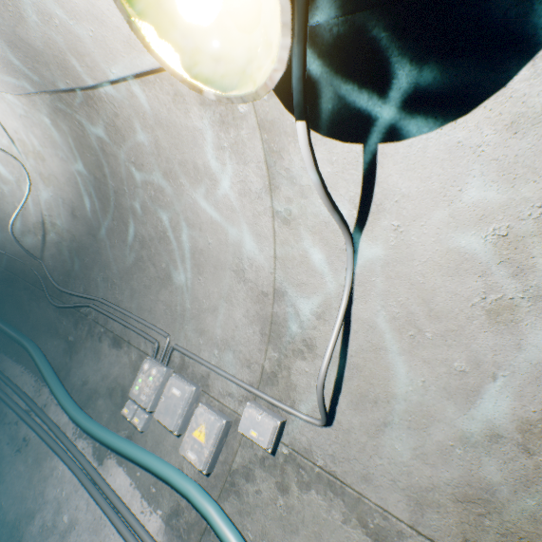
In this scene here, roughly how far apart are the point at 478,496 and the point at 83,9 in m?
3.12

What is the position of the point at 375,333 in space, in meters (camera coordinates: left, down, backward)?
(-0.61, 0.37, -1.80)

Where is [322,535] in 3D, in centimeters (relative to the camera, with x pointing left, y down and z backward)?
(-31, 162, -182)

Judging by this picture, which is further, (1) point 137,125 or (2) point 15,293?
(2) point 15,293

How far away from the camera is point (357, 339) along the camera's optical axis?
187 centimetres

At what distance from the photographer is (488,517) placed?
4.93 feet

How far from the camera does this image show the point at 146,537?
219 cm

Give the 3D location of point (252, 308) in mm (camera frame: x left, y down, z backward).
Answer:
(142, 297, -2335)

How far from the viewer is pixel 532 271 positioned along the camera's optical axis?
1290 mm

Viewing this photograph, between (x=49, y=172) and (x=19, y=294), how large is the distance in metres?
1.79

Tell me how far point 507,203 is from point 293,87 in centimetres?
95

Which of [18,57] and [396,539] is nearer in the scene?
[396,539]

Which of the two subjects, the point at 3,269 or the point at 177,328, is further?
the point at 3,269

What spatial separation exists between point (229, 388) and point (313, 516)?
1.02 metres

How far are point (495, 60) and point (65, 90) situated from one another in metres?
2.87

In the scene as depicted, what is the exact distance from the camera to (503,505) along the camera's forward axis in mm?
1478

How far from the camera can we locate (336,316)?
1.81m

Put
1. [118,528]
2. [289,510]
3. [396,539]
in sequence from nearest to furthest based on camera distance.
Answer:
[396,539] < [289,510] < [118,528]

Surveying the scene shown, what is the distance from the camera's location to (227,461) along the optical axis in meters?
2.26

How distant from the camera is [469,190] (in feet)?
4.23

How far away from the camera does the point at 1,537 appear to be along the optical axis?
110 inches

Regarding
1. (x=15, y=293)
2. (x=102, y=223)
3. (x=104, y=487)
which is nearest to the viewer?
(x=104, y=487)

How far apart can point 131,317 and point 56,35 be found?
2.34 meters
